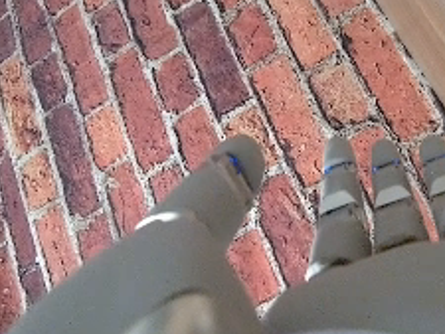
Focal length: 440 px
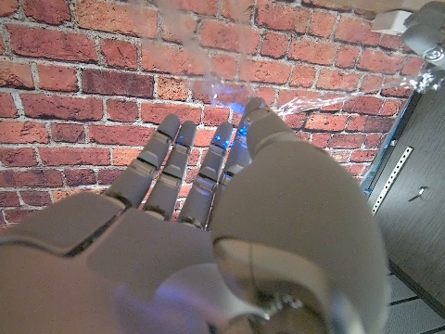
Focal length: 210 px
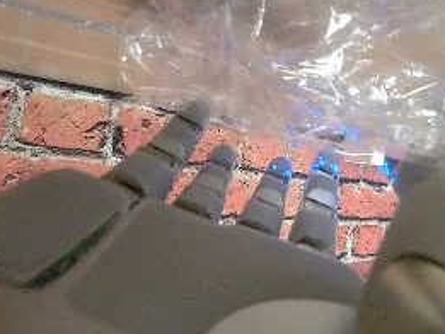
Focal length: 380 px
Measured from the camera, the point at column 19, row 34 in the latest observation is 27.3 cm away.
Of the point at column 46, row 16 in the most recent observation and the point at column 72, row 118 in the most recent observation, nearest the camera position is the point at column 46, row 16 in the most recent observation.
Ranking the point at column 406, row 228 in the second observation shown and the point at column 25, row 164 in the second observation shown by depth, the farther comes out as the point at column 406, row 228 in the second observation shown.
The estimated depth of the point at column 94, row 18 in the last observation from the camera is 21.1 cm.
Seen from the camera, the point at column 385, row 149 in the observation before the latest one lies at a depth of 199.7 cm.
